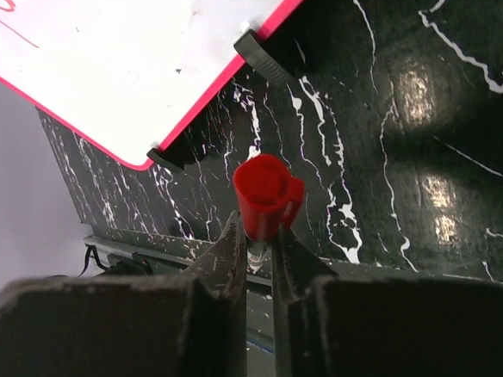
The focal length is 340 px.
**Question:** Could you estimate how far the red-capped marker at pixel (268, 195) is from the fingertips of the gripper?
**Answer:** I'd put it at 2.7 inches.

